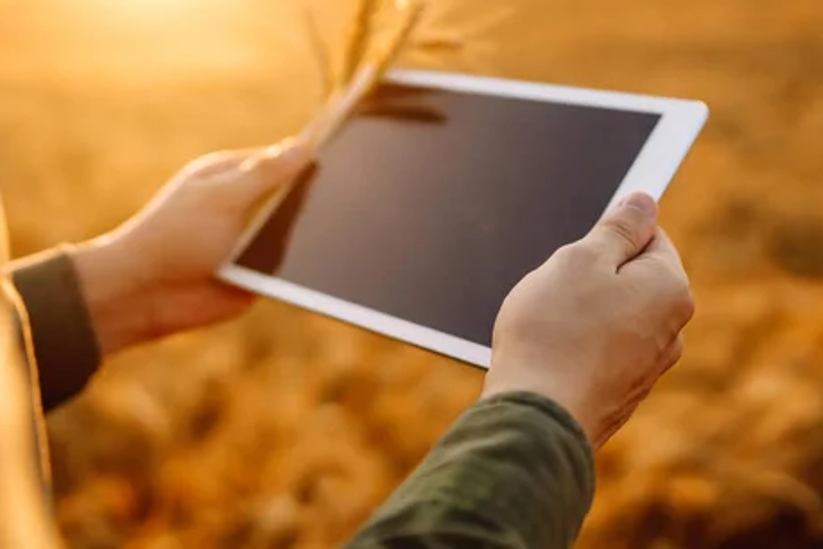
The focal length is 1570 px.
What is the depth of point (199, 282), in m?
0.930
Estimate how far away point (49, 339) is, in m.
0.858
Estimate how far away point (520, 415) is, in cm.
60.0
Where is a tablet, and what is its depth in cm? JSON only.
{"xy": [454, 200], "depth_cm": 80.7}
